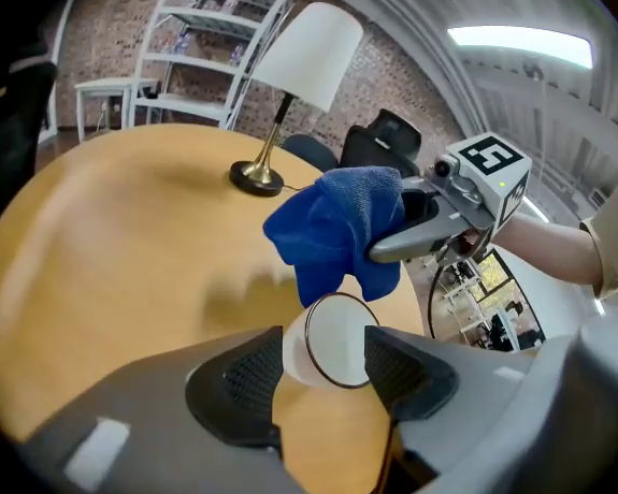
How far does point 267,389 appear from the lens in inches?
2.73

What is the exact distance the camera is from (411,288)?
403 mm

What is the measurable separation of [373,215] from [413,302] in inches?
14.20

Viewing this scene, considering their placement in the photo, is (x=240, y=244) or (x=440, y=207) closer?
(x=440, y=207)

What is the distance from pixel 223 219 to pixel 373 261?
243 mm

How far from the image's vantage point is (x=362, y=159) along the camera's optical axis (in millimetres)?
875

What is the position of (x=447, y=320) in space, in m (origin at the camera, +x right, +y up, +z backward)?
(2.403, -1.293, -2.110)

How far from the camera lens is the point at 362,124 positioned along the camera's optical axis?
6.219 feet

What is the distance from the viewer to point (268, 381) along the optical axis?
7.1cm

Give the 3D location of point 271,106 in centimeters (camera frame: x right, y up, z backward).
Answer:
(-47.8, 168.1, -159.0)

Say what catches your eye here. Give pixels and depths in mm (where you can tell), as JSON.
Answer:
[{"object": "cloth", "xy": [332, 235], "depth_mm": 143}, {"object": "mug", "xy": [330, 345]}]

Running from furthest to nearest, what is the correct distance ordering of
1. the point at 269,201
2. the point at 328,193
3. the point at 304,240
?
the point at 269,201 > the point at 304,240 > the point at 328,193

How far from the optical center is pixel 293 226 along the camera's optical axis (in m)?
0.15

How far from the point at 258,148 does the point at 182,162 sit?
0.31 metres

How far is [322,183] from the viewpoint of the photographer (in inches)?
5.05

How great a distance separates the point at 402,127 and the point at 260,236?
0.90m

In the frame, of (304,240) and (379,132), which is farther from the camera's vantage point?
(379,132)

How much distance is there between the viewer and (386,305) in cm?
30.7
